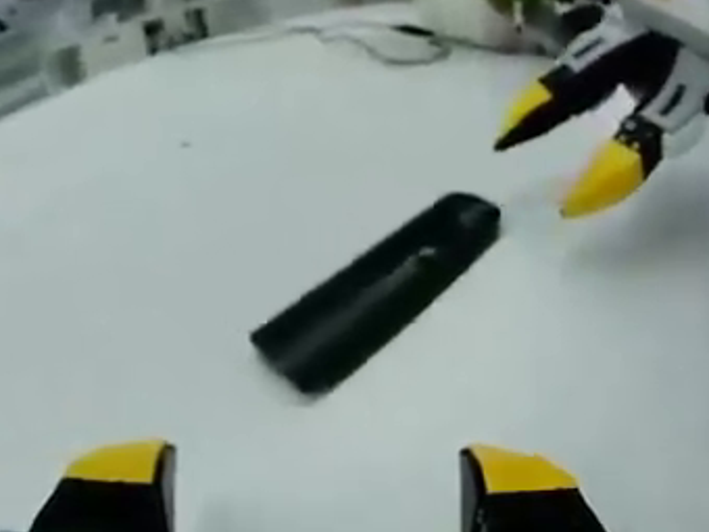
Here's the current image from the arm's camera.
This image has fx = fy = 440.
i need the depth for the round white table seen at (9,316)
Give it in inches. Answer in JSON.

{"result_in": 8.2}

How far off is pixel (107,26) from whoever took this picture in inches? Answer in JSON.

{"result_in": 79.8}

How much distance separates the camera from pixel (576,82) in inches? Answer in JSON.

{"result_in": 8.8}

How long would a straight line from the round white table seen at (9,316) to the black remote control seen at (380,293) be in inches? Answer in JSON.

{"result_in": 8.8}

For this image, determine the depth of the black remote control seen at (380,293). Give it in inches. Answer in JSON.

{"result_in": 7.8}

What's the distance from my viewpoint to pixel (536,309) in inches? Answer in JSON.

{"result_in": 7.8}

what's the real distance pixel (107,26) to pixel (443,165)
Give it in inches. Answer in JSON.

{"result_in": 104.1}

